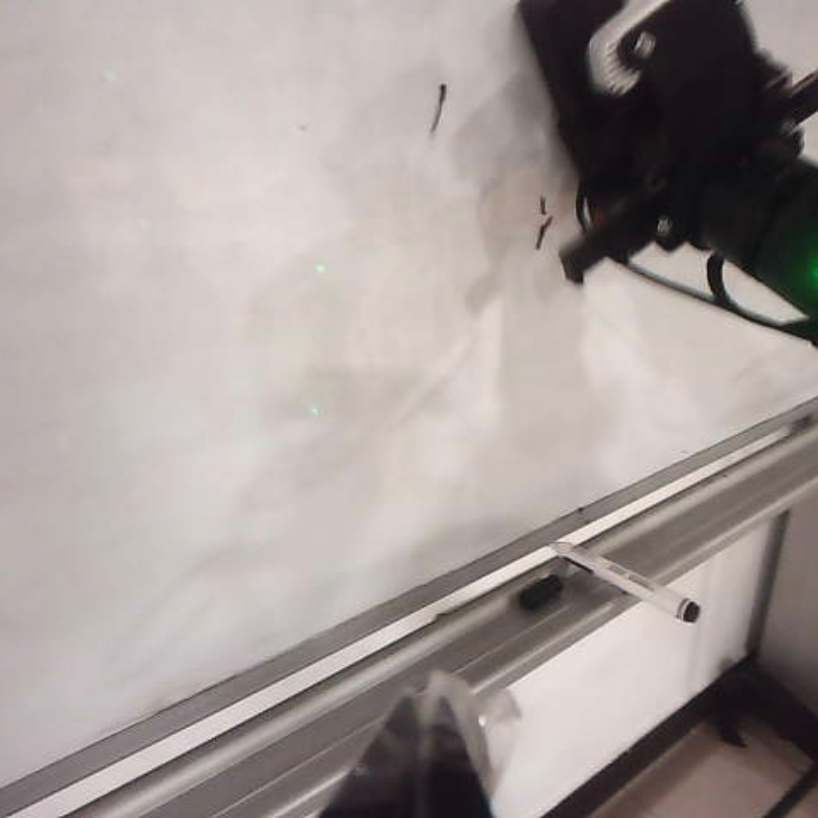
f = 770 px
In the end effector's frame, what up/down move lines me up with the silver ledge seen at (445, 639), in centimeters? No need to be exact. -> 31 cm down
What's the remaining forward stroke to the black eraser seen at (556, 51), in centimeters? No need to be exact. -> roughly 37 cm
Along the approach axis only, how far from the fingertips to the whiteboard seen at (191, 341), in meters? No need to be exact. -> roughly 0.25 m
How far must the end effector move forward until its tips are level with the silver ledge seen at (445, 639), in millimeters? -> roughly 322 mm
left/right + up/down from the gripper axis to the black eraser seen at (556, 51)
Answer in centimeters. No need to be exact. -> 4 cm right and 5 cm up
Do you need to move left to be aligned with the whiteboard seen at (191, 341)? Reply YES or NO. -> YES
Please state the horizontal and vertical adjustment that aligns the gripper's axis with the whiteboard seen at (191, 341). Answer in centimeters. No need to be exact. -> 13 cm left and 6 cm down
